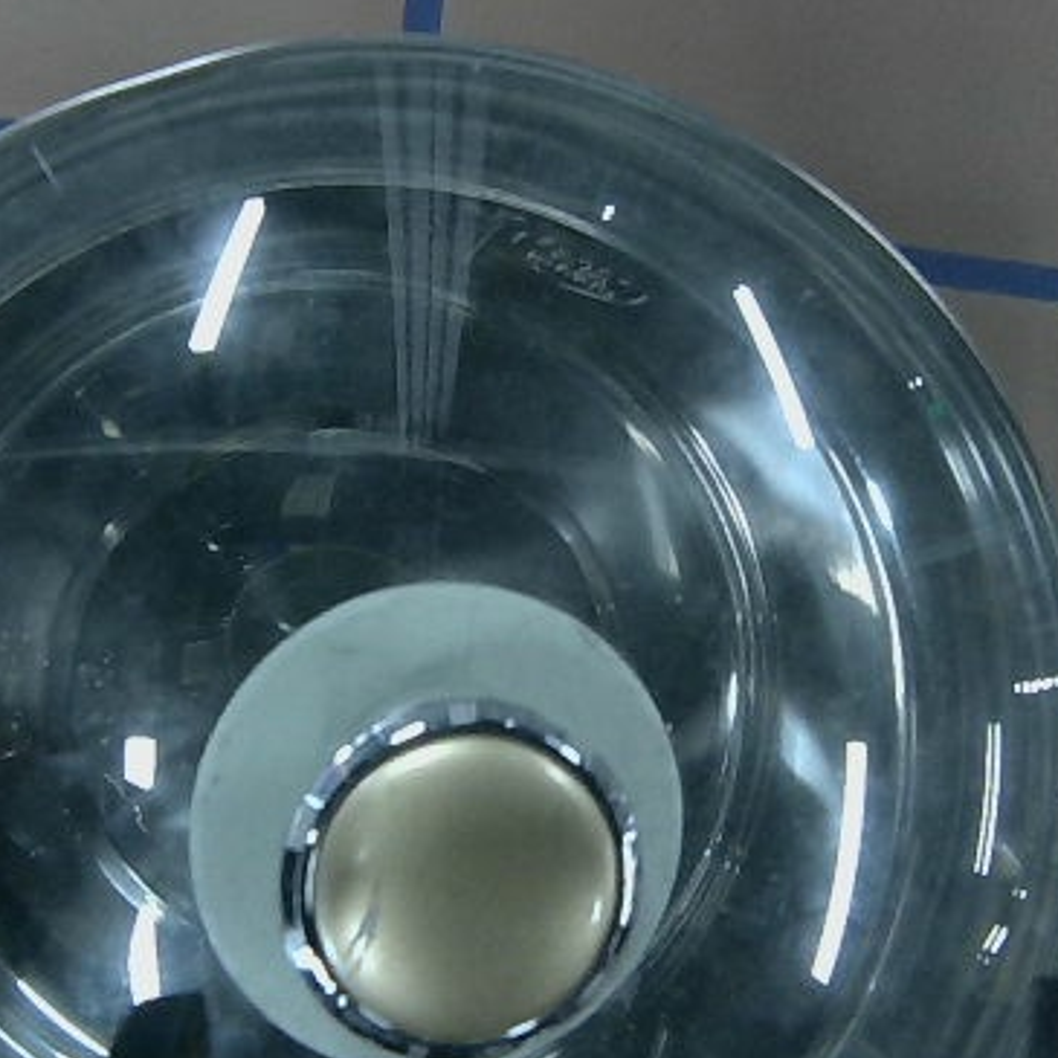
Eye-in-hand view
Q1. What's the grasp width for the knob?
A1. Somewhere near 3.8 centimeters.

